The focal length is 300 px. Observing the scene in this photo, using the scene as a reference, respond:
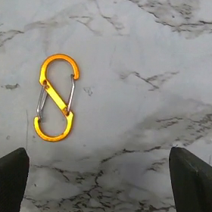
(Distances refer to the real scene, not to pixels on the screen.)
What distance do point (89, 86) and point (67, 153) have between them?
4.2 cm

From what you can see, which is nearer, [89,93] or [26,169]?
[26,169]

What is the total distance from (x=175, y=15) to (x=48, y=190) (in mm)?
130

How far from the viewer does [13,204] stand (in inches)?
4.88

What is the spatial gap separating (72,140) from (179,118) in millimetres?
65

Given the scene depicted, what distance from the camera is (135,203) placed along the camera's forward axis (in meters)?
0.174

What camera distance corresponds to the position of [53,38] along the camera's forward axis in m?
0.181

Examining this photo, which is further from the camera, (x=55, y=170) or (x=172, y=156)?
(x=55, y=170)

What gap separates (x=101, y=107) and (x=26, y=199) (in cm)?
7.1

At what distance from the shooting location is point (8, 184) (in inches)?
4.68

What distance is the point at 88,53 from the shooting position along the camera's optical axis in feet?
0.591

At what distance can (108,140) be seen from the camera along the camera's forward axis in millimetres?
177

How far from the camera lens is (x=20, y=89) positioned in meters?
0.180

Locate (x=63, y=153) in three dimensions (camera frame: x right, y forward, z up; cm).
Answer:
(-2.5, 17.7, -2.8)

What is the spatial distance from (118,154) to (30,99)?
6.2 cm

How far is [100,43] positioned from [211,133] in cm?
8.6

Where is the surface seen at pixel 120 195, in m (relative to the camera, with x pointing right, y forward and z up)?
(0.008, 0.175, -0.053)

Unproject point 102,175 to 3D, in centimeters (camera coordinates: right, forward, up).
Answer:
(-0.2, 17.6, -4.1)

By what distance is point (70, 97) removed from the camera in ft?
0.581

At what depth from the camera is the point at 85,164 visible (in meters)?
0.176
